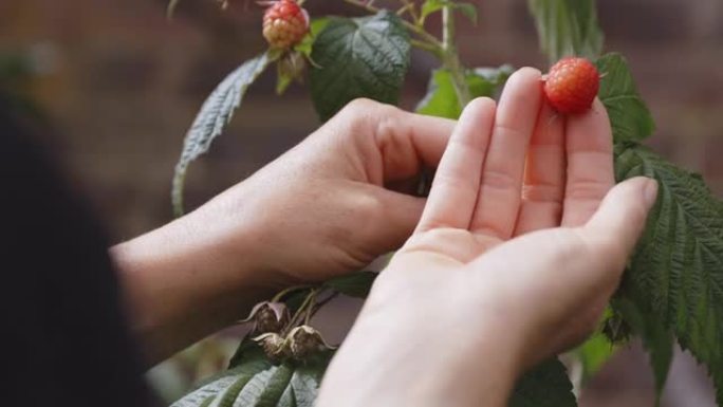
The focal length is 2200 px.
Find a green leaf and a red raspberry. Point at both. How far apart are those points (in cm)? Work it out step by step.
Green leaf: at (216, 119), depth ≈ 90.5 cm
Red raspberry: at (572, 85), depth ≈ 80.5 cm
Gap in the image plane ≈ 13.8 cm
Depth gap = 90.5 - 80.5 = 10.0 cm
Straight-line distance = √(gap in the image plane² + depth gap²) = √(13.8² + 10.0²) = 17.0 cm
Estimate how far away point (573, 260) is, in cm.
73.7
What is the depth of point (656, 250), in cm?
82.7
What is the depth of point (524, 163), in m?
0.827
